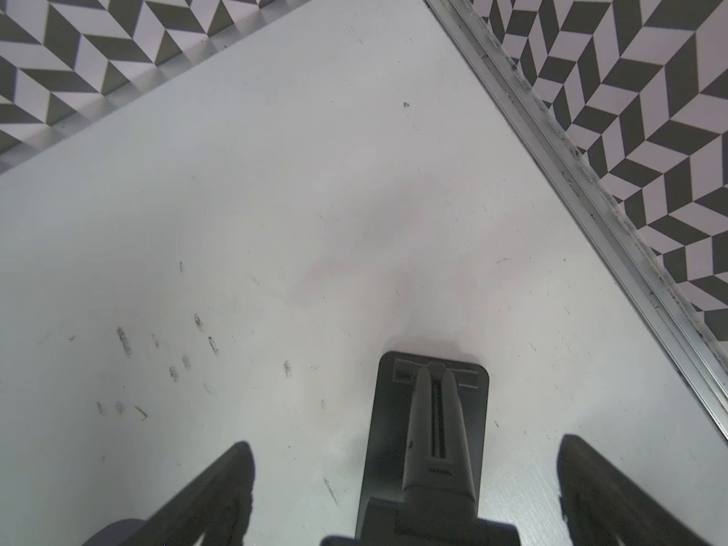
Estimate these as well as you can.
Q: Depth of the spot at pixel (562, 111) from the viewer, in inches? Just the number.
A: 9.9
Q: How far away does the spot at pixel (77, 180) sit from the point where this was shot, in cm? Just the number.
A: 26.0
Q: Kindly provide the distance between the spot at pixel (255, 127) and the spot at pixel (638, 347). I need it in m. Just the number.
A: 0.306
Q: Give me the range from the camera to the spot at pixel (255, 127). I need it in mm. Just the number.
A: 249
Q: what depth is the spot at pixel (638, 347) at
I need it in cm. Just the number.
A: 17.5
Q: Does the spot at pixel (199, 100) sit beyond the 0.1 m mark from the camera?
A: Yes
